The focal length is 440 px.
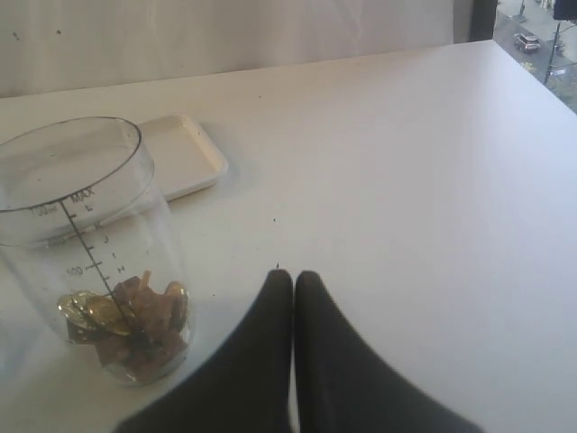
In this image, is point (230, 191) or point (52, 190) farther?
point (230, 191)

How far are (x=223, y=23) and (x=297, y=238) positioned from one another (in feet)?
1.418

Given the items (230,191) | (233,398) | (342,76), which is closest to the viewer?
(233,398)

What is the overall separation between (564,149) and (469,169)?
0.099 m

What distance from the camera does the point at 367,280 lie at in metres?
0.338

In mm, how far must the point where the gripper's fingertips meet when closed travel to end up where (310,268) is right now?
238

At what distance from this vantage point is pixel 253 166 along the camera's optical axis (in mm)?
491

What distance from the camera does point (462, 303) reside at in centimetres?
31.1

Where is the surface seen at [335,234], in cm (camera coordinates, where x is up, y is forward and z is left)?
(-3.3, 38.4, -4.2)

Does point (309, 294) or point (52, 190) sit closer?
point (309, 294)

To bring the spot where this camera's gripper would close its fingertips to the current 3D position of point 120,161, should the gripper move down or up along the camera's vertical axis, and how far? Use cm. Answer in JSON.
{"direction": "up", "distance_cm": 5.4}

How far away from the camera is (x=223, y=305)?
0.336 metres

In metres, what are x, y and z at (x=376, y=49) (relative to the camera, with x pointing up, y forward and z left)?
(0.234, 0.713, -0.142)

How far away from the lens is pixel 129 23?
0.676 metres

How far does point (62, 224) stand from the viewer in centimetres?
19.3

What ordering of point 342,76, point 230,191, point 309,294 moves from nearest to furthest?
point 309,294
point 230,191
point 342,76

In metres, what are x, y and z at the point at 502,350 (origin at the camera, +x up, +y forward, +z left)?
(-0.096, 0.280, -0.134)

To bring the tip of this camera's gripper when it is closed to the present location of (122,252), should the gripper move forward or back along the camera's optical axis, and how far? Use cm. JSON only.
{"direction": "forward", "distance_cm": 10.1}

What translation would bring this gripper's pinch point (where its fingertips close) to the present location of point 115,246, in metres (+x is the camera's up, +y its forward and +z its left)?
(0.009, 0.097, 0.085)

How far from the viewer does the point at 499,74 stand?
23.62 inches

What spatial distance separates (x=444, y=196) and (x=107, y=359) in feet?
0.996

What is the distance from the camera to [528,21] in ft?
8.306

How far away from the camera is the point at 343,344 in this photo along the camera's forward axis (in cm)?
8.1

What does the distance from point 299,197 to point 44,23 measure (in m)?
0.513

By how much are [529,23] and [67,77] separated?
2.586 m

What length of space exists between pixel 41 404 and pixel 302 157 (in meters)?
0.322

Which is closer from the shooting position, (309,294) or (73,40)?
(309,294)
